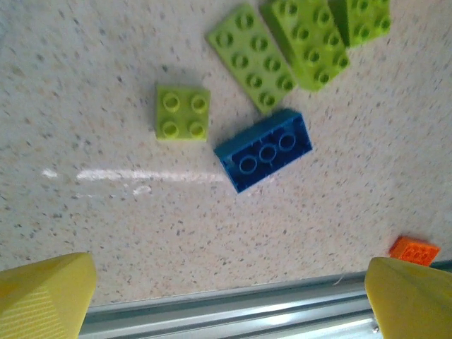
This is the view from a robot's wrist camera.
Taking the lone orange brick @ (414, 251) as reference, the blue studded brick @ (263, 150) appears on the left side in the photo.
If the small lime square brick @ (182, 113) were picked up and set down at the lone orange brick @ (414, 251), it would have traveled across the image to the right.
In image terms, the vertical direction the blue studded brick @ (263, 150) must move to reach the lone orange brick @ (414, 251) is down.
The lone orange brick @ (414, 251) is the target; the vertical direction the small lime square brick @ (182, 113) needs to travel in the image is down.
